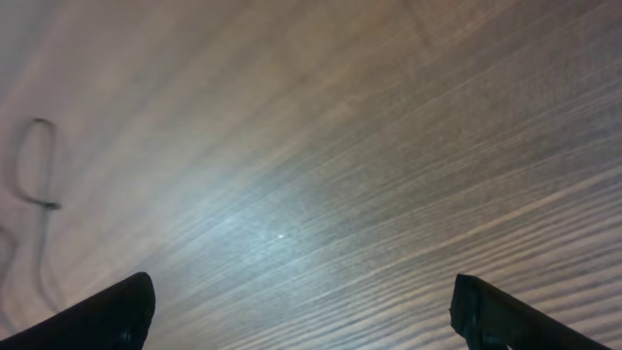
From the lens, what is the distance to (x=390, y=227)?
0.242 metres

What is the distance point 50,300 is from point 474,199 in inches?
23.05

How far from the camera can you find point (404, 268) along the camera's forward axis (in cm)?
23.7

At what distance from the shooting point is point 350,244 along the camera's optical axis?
10.11 inches

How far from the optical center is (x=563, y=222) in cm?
19.5

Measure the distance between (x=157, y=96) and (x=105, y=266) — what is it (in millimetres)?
233

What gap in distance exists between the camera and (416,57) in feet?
0.766

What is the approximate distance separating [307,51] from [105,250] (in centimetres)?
35.9

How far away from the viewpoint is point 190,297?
33.7 cm

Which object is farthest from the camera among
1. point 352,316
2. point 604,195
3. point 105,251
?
point 105,251

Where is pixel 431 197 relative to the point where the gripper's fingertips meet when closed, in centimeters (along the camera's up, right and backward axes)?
(1.8, 9.0, -13.4)

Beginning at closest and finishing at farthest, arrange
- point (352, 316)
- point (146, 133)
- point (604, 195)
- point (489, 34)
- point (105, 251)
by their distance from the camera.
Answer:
point (604, 195) → point (489, 34) → point (352, 316) → point (146, 133) → point (105, 251)

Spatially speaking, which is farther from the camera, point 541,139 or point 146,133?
point 146,133

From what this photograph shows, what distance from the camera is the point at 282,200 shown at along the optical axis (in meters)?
0.286

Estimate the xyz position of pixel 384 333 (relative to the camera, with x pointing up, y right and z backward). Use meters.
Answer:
(-0.124, 0.060, -0.244)

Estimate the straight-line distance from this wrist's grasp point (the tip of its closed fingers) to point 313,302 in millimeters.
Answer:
192

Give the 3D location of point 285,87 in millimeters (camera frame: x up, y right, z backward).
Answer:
(78, -20, -284)

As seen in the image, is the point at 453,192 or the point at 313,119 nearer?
the point at 453,192

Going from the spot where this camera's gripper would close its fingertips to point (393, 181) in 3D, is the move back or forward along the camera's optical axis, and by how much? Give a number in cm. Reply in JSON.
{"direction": "forward", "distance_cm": 14.7}

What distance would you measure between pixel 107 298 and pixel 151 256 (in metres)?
0.328

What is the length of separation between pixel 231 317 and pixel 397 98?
256 millimetres

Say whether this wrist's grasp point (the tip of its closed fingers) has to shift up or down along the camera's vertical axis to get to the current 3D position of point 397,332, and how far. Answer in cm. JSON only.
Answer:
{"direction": "down", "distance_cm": 8.7}

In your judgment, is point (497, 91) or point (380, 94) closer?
point (497, 91)

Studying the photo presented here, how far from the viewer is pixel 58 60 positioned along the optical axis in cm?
45.8

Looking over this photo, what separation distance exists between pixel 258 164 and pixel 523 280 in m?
0.224

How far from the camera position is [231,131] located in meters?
0.312

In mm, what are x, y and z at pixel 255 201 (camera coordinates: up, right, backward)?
(-26, -50, -299)
